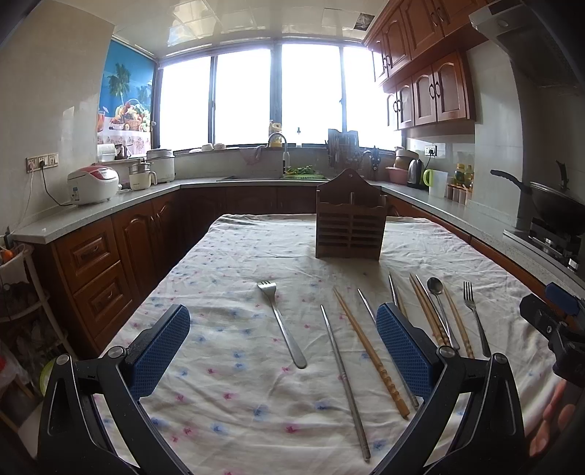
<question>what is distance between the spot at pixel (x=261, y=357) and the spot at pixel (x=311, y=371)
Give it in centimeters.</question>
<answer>around 6 cm</answer>
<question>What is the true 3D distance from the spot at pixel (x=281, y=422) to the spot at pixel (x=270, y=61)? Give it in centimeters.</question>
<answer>around 255 cm</answer>
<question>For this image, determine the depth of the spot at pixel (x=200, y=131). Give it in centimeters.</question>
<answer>around 205 cm</answer>
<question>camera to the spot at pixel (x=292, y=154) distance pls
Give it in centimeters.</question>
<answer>around 188 cm</answer>
